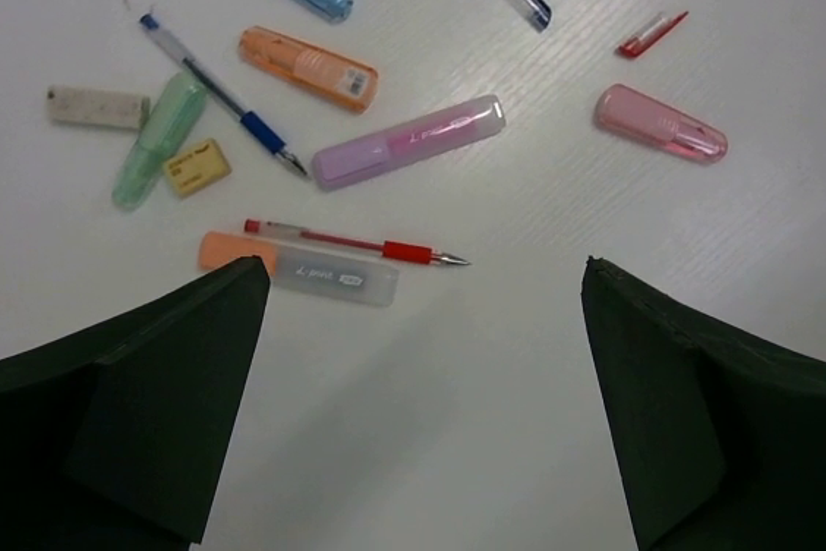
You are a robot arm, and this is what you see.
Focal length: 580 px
Q1. Would a robot that believes the blue marker at column 164, row 38 is further right than the orange marker at column 314, row 68 in this view be mistaken?
A1. Yes

Q2. Which way would a fan aimed from the blue marker at column 164, row 38 at the pink marker at column 369, row 156 push the air, left or right as seen by the camera?
A2. Right

Q3. If you read the photo like a line of English text, does the red pen at column 284, row 232 come after or before the middle?
A3. Before

